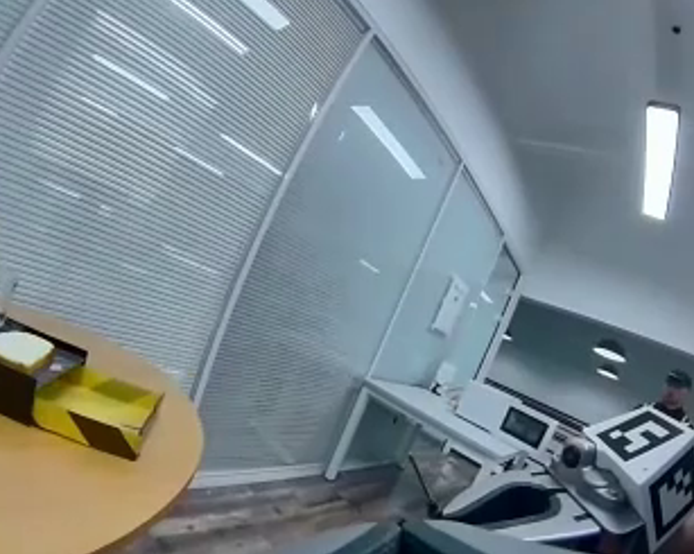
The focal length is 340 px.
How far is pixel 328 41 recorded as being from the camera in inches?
57.48

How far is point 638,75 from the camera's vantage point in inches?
64.74

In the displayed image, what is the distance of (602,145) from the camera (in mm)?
2324

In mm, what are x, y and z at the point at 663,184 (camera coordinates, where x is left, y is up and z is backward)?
(-2165, 763, -1828)

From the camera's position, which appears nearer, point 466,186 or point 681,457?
point 681,457

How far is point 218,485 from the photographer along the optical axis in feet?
4.992

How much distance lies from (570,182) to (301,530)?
3578 millimetres

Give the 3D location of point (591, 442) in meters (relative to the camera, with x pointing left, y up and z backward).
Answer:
(-0.184, -0.120, -0.198)

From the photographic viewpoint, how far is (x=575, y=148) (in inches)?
98.57

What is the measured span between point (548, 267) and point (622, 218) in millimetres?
957

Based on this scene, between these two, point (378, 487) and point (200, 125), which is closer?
point (200, 125)

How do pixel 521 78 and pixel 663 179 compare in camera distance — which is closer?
pixel 663 179

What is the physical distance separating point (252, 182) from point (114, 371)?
0.906 m

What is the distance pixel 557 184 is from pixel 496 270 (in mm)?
1098

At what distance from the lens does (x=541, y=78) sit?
216.4cm

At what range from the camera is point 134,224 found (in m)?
1.142

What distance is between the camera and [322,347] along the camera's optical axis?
1.841 meters

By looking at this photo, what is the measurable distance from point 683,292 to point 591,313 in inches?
38.75

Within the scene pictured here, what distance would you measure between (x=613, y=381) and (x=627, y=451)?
411.0cm

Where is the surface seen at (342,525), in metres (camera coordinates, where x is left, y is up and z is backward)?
(0.057, -1.353, -1.565)

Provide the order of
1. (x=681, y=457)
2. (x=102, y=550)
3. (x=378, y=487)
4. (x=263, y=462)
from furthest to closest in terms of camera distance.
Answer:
(x=378, y=487)
(x=263, y=462)
(x=102, y=550)
(x=681, y=457)

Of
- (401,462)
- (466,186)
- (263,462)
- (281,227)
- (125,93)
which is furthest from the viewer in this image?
(401,462)

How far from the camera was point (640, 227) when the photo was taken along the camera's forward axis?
275.4 cm
